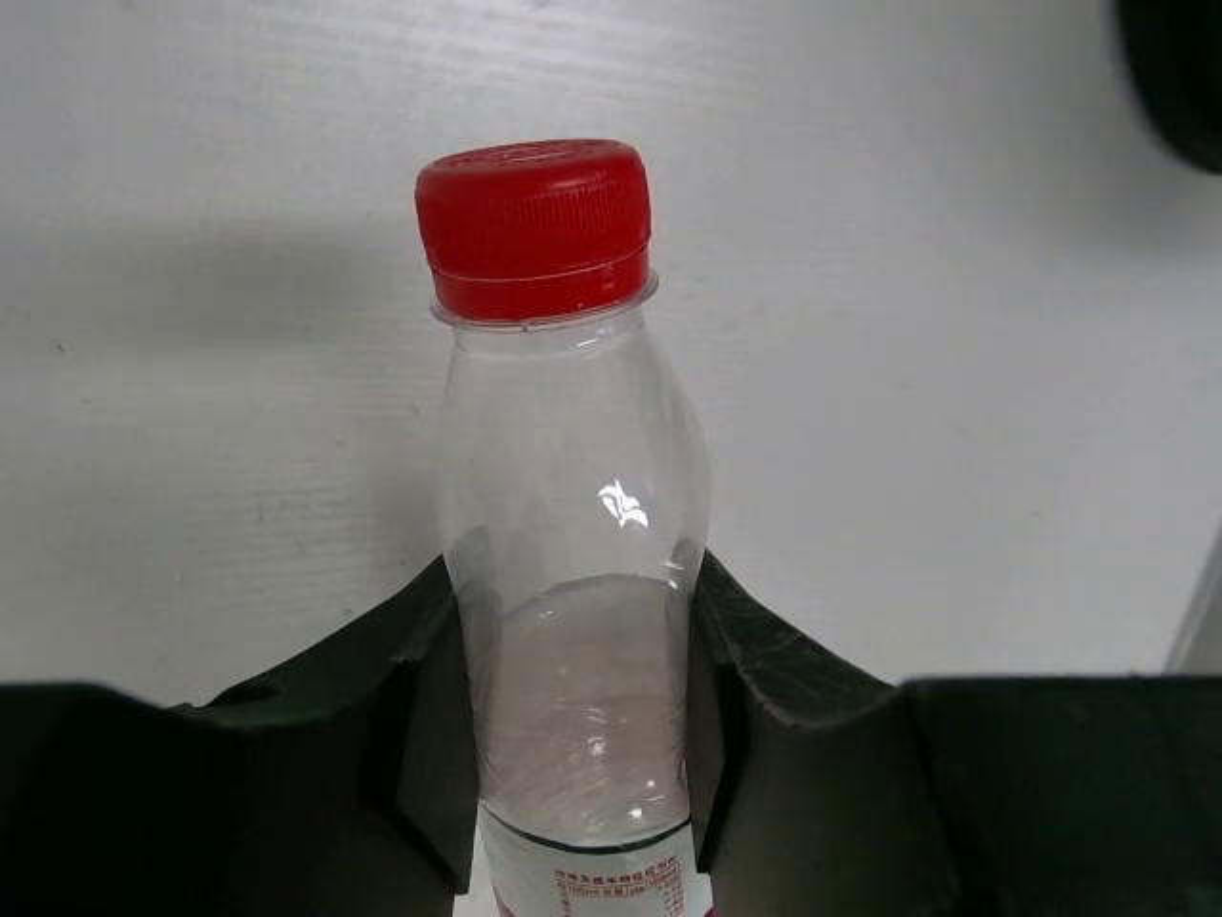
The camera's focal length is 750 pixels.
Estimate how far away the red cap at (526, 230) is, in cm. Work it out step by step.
Real size ≈ 3.0 cm
Opposite edges: (424, 245), (651, 213)
Size in the image = sqrt((651 - 424)^2 + (245 - 213)^2) = 229 px
Depth = focal length * real size / size in the image = 750 * 3.0 / 229 = 9.8 cm
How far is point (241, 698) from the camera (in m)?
0.073
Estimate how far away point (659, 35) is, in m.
0.200
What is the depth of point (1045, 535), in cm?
35.8
